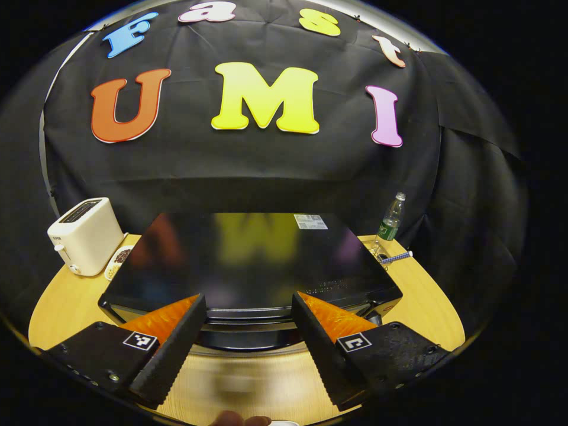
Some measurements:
Could you estimate how far pixel <344, 210> is from the camera? -> 29.0 in.
Which one is deeper in the image, pixel <118, 167> or the closed electric oven at pixel <249, 267>? -> Pixel <118, 167>.
Depth comparison between pixel <158, 281> and pixel <130, 186>: which is farther? -> Pixel <130, 186>.
what is distance of pixel <194, 264> to the camera -> 6.5 in.
What distance separates pixel <179, 191> from the camera? -> 21.4 in.
For this image, determine the depth of pixel <206, 185>. -> 22.3 in.
